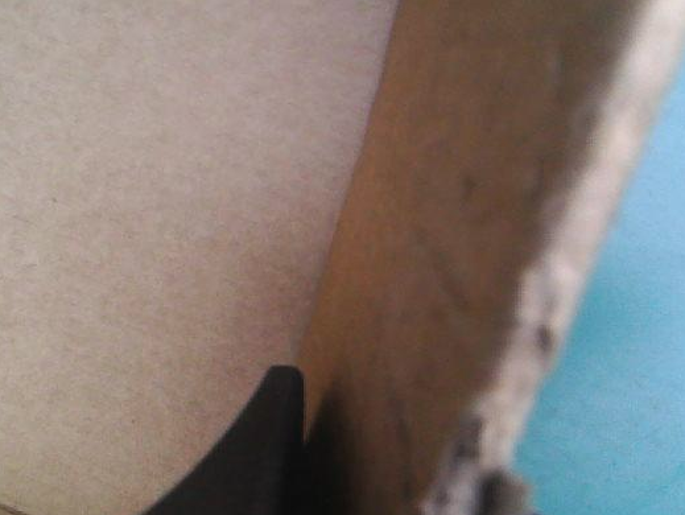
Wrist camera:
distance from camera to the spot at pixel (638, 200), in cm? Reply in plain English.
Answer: Looking through the camera, the spot at pixel (638, 200) is about 14.7 cm away.
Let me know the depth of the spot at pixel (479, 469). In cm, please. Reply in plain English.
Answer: The spot at pixel (479, 469) has a depth from the camera of 7.0 cm.
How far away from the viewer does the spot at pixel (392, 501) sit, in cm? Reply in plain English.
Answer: The distance from the camera to the spot at pixel (392, 501) is 8.0 cm.
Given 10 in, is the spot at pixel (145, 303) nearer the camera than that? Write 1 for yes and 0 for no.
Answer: 1
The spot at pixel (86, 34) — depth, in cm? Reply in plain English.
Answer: Seen from the camera, the spot at pixel (86, 34) lies at a depth of 15.3 cm.
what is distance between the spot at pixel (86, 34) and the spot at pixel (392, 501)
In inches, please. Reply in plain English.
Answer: The distance separating the spot at pixel (86, 34) and the spot at pixel (392, 501) is roughly 5.0 in.
